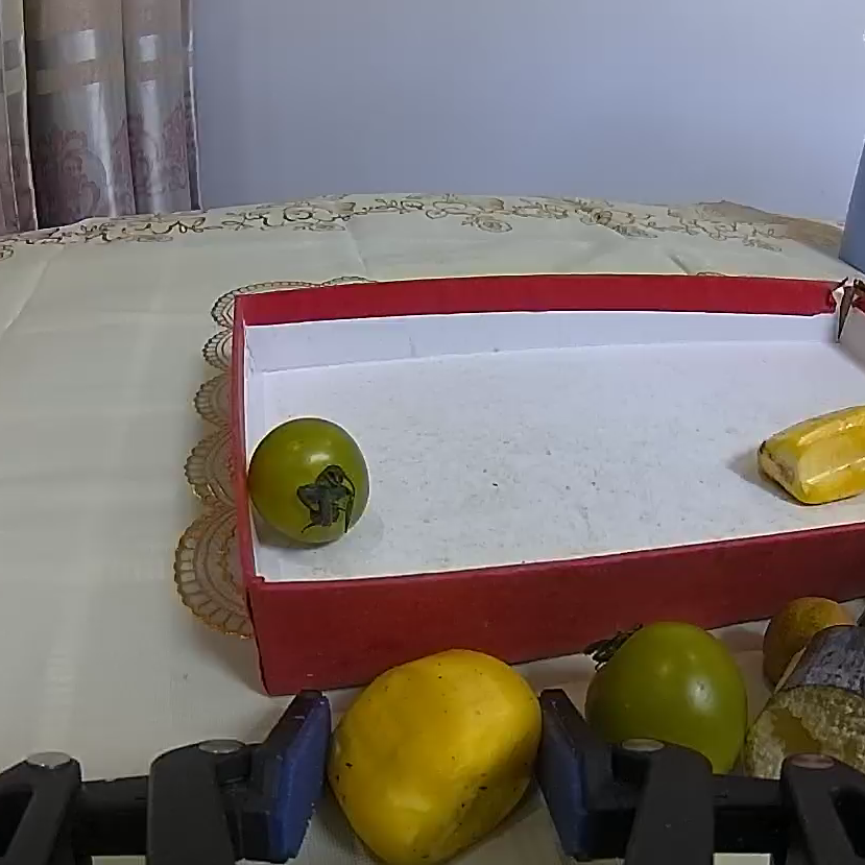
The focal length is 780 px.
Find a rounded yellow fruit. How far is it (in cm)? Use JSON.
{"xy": [434, 786], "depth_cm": 13.1}
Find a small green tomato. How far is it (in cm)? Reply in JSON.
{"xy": [307, 497], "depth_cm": 20.6}
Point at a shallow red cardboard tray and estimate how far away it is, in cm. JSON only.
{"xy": [543, 609], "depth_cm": 17.8}
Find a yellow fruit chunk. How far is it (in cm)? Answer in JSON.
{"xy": [827, 453], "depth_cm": 24.9}
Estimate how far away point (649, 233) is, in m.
0.559
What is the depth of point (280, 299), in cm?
30.8
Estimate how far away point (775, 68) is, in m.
0.951
